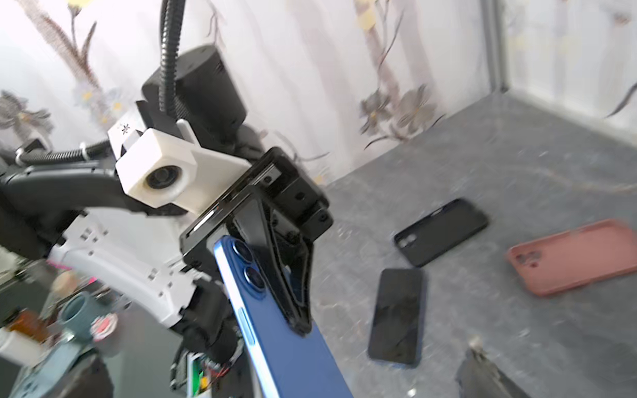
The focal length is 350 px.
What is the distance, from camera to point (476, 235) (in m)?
0.617

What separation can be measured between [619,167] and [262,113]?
24.82 inches

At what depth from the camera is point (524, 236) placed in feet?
1.917

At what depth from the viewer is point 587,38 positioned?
25.76 inches

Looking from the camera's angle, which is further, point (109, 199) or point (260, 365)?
point (109, 199)

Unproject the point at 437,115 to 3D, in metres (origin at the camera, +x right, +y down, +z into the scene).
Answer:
(0.292, -0.200, 0.906)

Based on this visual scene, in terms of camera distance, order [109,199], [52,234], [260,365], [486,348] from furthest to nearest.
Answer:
[486,348]
[52,234]
[109,199]
[260,365]

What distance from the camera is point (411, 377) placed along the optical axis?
50.1 centimetres

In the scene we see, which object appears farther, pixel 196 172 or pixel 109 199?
pixel 109 199

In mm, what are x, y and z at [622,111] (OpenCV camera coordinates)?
(526, -146, 666)

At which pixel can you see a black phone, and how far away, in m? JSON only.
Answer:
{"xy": [398, 314], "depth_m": 0.560}

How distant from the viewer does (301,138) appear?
82.3 centimetres

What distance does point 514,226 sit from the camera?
60.2 cm

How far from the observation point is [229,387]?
565 mm

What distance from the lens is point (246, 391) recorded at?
551 mm

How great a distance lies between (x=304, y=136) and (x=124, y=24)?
1.402 ft

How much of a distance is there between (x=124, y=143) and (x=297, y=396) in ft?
0.478

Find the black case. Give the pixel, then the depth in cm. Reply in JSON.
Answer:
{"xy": [441, 231], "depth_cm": 64.0}

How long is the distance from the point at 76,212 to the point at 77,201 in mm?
105
